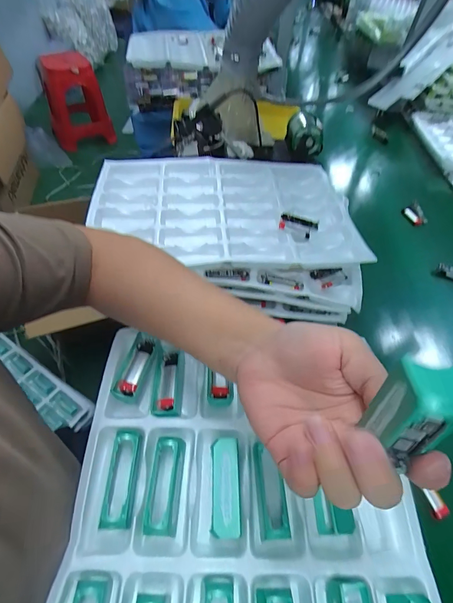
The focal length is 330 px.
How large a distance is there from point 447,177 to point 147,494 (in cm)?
106.9

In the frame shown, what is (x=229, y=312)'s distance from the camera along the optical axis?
285 mm

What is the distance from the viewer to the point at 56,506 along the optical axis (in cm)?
29.5

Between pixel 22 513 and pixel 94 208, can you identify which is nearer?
pixel 22 513

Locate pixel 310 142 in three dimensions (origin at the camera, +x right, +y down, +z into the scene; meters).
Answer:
(0.187, -0.354, 0.735)

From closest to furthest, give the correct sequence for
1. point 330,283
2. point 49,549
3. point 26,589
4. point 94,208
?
point 26,589 < point 49,549 < point 330,283 < point 94,208

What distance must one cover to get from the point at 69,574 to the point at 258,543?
0.15 m

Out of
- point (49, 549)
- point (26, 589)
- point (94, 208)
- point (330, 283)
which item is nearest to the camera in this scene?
point (26, 589)

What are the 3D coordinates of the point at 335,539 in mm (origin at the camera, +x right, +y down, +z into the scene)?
(98, 215, 301)

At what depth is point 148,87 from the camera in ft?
3.42

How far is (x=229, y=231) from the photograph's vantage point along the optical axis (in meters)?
0.56

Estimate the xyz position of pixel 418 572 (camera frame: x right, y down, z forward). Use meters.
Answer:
(0.159, 0.225, 0.276)

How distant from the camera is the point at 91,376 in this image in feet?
4.64

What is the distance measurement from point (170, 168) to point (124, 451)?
0.56 metres

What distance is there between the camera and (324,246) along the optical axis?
561 mm

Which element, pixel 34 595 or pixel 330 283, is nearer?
pixel 34 595

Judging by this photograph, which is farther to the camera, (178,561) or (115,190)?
(115,190)

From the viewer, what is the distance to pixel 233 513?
288 millimetres

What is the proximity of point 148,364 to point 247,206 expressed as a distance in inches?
14.89

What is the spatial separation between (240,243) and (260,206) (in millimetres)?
118

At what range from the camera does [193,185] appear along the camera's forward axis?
66.5 cm

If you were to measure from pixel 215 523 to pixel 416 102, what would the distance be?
1.36 m

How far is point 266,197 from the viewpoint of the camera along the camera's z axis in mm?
638
